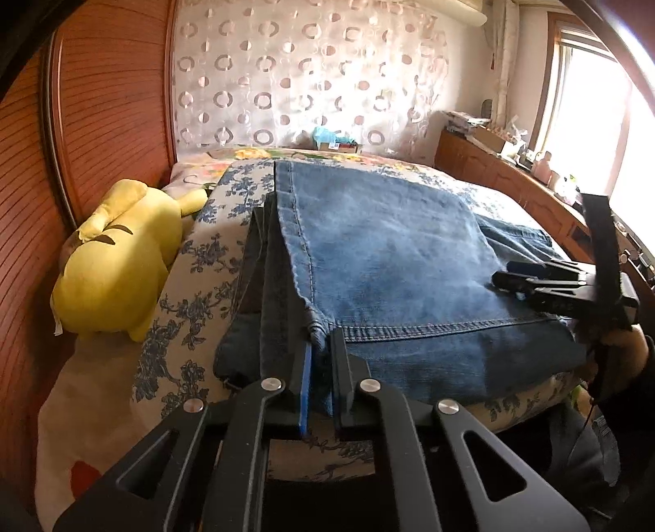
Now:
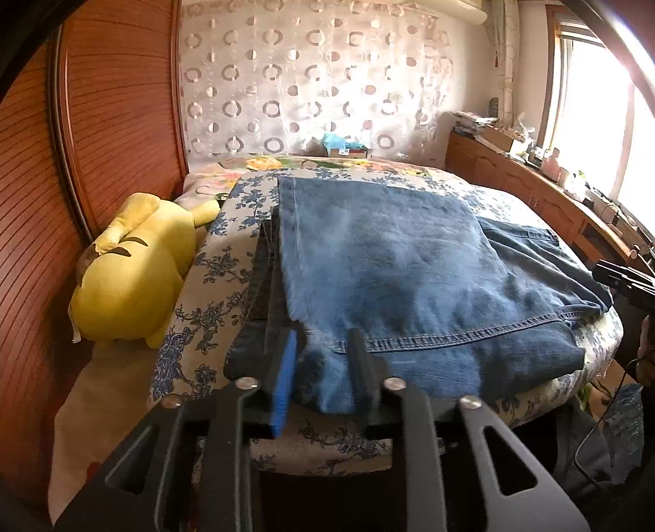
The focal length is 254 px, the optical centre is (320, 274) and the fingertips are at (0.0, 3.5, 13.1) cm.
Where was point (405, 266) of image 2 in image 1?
[405, 258]
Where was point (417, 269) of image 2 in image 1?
[416, 263]
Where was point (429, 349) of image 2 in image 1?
[437, 337]
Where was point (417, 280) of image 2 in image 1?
[417, 274]
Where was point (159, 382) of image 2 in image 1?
[142, 380]
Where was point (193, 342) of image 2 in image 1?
[178, 336]
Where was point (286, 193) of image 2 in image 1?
[284, 175]
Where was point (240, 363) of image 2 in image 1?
[231, 359]
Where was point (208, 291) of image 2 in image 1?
[196, 281]
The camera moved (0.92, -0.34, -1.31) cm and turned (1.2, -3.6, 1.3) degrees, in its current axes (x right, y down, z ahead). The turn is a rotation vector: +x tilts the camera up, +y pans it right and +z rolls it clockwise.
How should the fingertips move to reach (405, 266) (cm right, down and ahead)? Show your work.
Match in image 1: (405, 258)
Lens distortion: small
With the camera's turn undone = (405, 258) rotated by (-1.2, 3.6, -1.3) degrees = (423, 261)
Disparity in x = 423 - 405 = 18 px
Pixels from centre = 423 - 320 = 103 px
Depth = (focal length · move right - pixels from centre · move ahead) / disparity = (254 · 0.92 - 103 · (-1.31)) / 18 = (233.68 - (-134.93)) / 18 = 368.61 / 18 = 20.5 cm
Right of the camera ≈ 7.2 cm
Down from the camera ≈ -0.7 cm
Offset = (right, down, depth) - fingertips = (7.2, -0.7, 20.5) - (0.0, 3.5, 13.1) = (7.2, -4.2, 7.4) cm
Would the fingertips close on that exact spot? no
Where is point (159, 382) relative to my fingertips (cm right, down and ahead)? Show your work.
Match in image 1: (142, 380)
Lens distortion: too large to triangulate
Depth by eye ≈ 14.4 cm
Right of the camera ≈ -11.7 cm
Down from the camera ≈ 7.7 cm
Offset = (right, down, depth) - fingertips = (-11.7, 7.7, 14.4) - (0.0, 3.5, 13.1) = (-11.7, 4.2, 1.3) cm
Would the fingertips close on that exact spot? no
